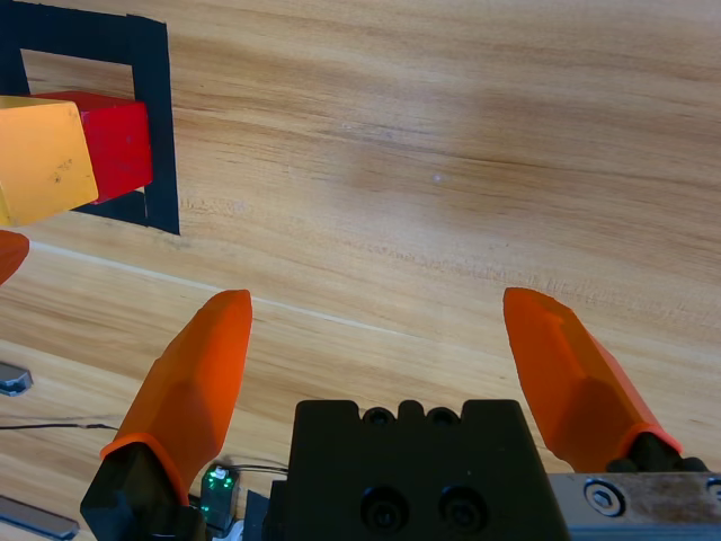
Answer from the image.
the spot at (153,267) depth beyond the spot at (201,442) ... 156 mm
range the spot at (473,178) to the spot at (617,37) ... 70 mm
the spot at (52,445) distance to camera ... 372 mm
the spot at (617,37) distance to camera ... 157 mm
